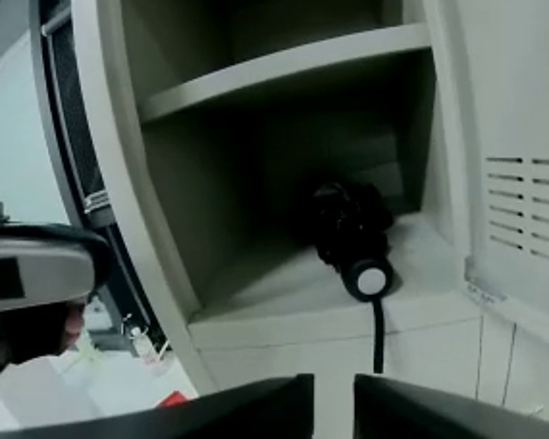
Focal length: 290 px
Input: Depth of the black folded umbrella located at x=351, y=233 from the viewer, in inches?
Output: Around 10.4 in.
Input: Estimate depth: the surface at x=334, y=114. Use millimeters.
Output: Around 568 mm.
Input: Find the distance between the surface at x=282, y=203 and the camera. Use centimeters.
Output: Around 64.7 cm.
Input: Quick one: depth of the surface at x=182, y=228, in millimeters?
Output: Around 325 mm.
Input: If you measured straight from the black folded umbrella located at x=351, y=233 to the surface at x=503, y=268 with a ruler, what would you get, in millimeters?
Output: Around 136 mm.
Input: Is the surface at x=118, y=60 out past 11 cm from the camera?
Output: Yes.
